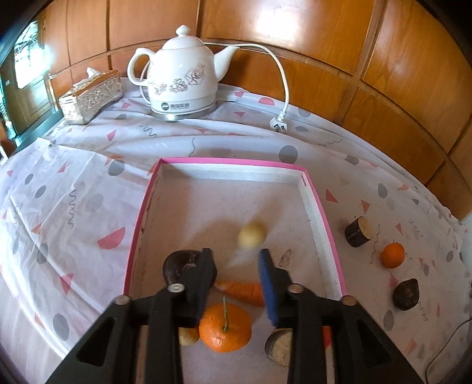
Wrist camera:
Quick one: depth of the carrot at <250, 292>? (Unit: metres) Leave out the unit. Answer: 0.142
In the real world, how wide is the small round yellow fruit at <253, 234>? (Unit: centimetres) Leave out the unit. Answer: 2.9
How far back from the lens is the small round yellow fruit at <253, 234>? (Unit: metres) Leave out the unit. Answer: 0.181
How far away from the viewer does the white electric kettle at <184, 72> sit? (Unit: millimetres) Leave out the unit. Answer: 248
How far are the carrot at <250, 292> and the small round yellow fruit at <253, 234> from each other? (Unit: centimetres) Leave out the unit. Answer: 6.0
